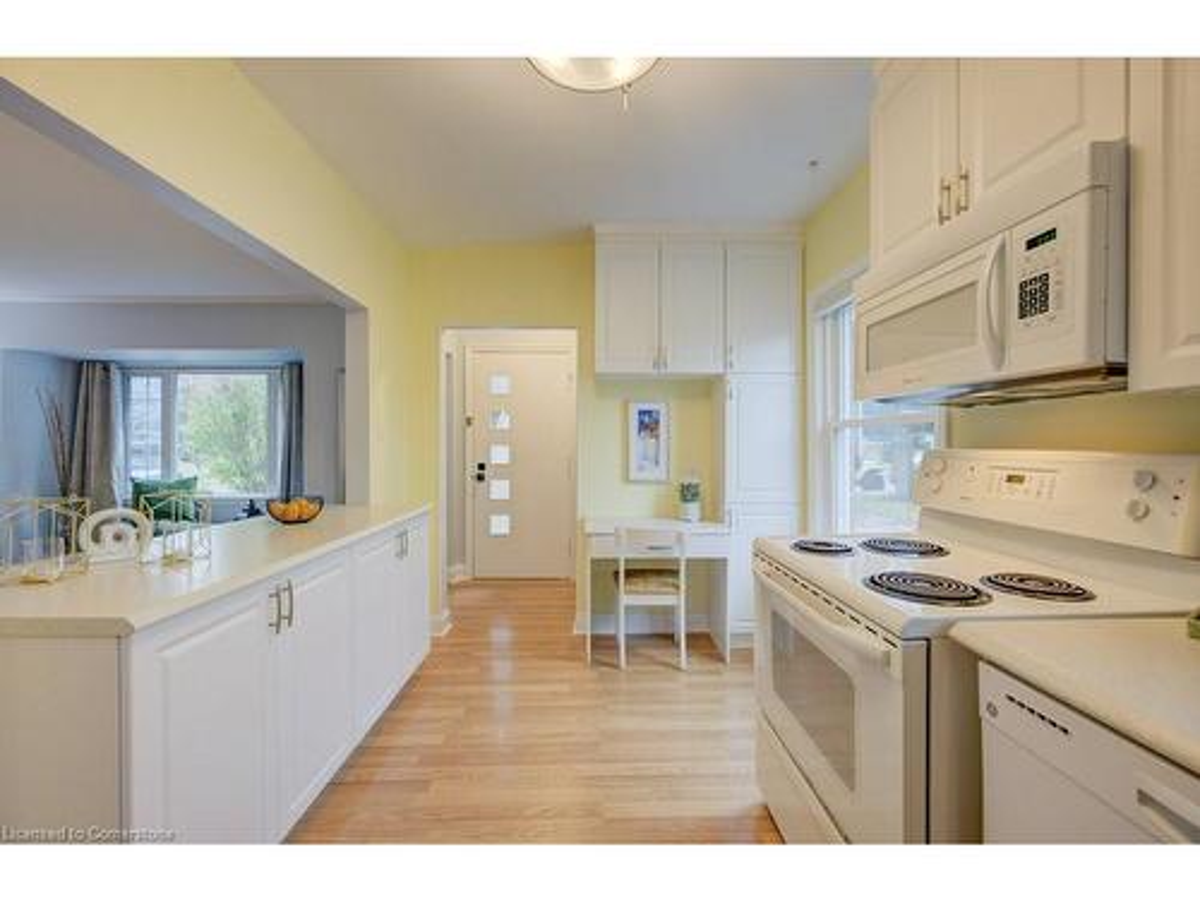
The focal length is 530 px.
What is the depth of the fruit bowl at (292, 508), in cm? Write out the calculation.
Edges: (266, 511), (324, 504)
Actual size ≈ 23.8 cm
Apparent size = √((324 - 266)² + (511 - 504)²) = 58 px
Distance = focal length · actual size / apparent size = 530 · 23.8 / 58 = 217.5 cm
